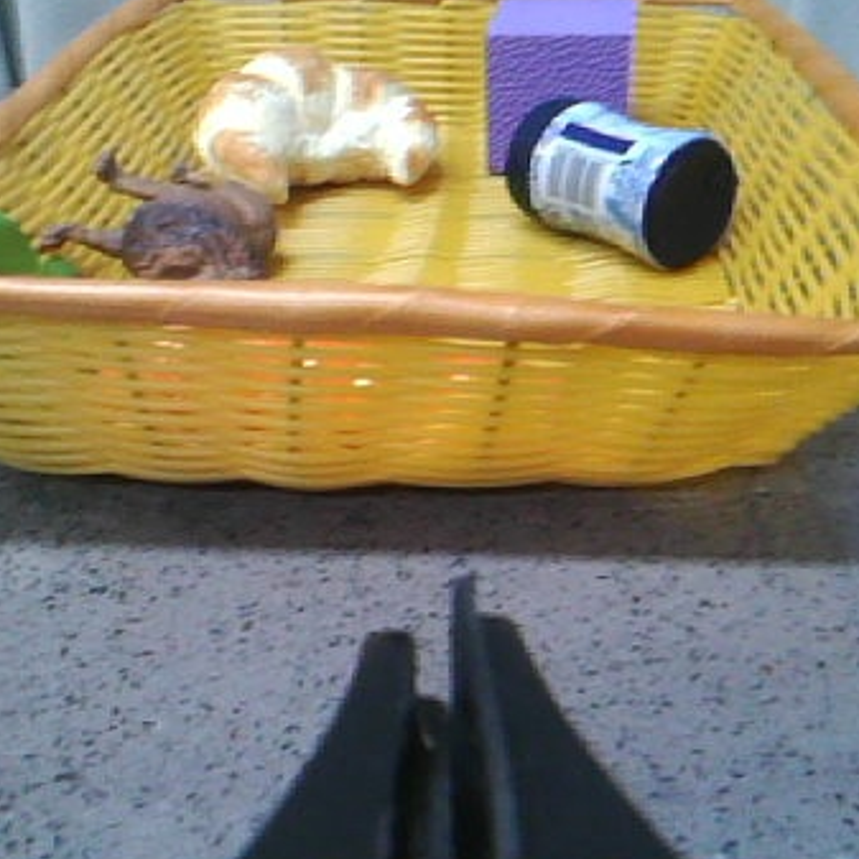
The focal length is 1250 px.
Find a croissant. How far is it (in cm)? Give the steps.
Location: (294, 115)
Opposite edges: (194, 137), (424, 105)
Apparent span = √((424 - 194)² + (137 - 105)²) = 232 px
Real span ≈ 9.5 cm
Depth = focal length · real span / apparent span = 1250 · 9.5 / 232 = 51.2 cm
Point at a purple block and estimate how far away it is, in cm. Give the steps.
Location: (549, 44)
Opposite edges: (488, 84), (628, 84)
Apparent span = 628 - 488 = 140 px
Real span ≈ 5.7 cm
Depth = focal length · real span / apparent span = 1250 · 5.7 / 140 = 50.9 cm
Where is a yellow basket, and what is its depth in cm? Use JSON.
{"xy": [432, 337], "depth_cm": 25.7}
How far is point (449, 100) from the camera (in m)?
0.597
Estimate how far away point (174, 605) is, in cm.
27.7
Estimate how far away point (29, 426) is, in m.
0.292
